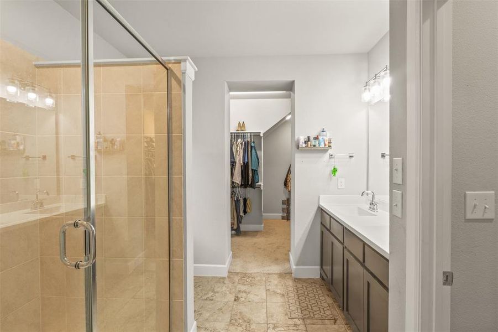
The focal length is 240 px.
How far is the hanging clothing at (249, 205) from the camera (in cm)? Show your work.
Edges: (248, 197), (249, 212)
Physical size ≈ 30.4 cm
Size in pixels = sqrt((249 - 248)^2 + (212 - 197)^2) = 15 px
Depth = focal length * physical size / size in pixels = 240 * 30.4 / 15 = 486.4 cm
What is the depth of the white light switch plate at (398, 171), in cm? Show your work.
Edges: (397, 157), (398, 184)
Physical size ≈ 11.5 cm
Size in pixels = sqrt((398 - 397)^2 + (184 - 157)^2) = 27 px
Depth = focal length * physical size / size in pixels = 240 * 11.5 / 27 = 102.2 cm
